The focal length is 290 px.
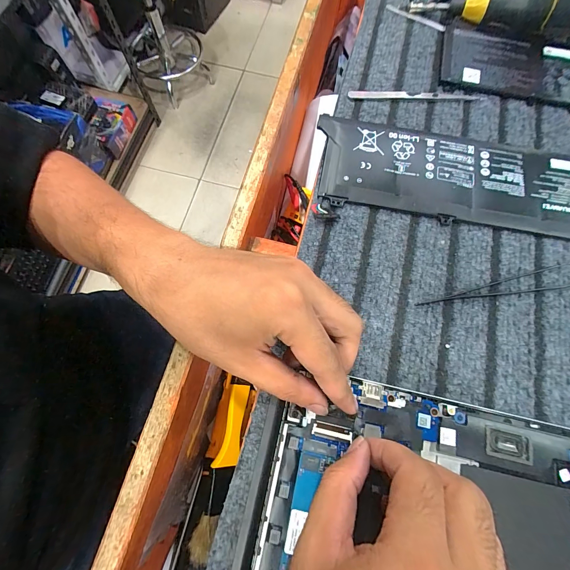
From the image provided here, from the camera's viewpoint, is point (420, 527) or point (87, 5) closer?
point (420, 527)

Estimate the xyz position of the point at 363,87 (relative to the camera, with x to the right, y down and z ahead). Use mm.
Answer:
(81, -203, 300)

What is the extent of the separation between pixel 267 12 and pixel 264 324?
6.693 feet

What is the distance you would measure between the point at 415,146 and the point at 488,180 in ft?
0.236

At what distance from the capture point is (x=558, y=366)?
0.721 ft

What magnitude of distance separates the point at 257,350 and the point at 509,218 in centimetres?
24.9

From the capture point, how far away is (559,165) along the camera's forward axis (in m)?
0.268

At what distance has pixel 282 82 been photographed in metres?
0.302

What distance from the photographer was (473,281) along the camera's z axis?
23.8cm

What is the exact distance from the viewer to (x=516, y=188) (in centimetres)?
26.0

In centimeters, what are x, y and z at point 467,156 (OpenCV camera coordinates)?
(16.9, -11.9, 26.9)

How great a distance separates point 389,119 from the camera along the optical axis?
0.288 metres

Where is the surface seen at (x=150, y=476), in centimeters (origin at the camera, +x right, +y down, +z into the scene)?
(-9.1, 13.1, 19.9)

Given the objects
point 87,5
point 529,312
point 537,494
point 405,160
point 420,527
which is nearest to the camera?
point 420,527

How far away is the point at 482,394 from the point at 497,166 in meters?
0.202

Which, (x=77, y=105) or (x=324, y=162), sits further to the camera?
(x=77, y=105)

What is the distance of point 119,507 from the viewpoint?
19.1 cm

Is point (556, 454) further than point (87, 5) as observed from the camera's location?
No

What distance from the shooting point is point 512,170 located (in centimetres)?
26.5

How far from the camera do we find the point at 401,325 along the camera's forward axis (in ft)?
0.744

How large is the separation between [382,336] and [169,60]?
1.571 meters

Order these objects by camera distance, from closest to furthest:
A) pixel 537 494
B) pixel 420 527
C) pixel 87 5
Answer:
pixel 420 527
pixel 537 494
pixel 87 5

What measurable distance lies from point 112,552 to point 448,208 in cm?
35.2
